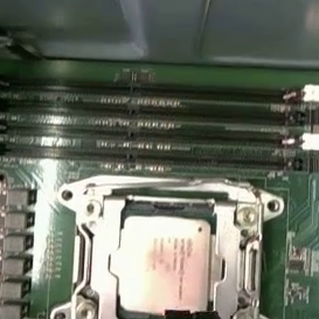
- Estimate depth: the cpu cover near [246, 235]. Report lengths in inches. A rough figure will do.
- Depth: 8 in.
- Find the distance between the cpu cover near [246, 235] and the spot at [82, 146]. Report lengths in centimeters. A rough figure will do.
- Around 8 cm.
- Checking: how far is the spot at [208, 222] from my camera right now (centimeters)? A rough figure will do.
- About 21 cm.
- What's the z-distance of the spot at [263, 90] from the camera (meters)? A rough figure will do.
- Estimated at 0.21 m.
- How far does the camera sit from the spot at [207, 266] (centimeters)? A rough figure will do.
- 20 cm, roughly.
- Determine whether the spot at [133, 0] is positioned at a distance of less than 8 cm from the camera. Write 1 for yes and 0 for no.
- 0
